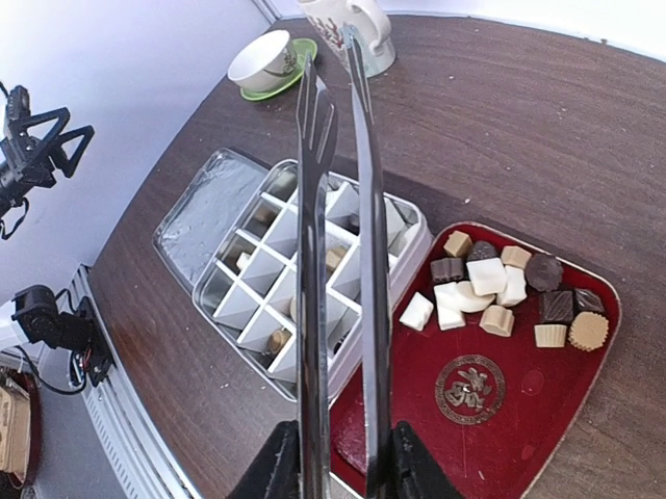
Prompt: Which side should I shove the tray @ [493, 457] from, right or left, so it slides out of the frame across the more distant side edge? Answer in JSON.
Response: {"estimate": "right"}

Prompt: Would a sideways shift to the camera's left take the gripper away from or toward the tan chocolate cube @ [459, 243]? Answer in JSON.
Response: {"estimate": "away from"}

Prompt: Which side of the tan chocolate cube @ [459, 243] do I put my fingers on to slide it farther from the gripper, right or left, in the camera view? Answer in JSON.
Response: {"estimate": "left"}

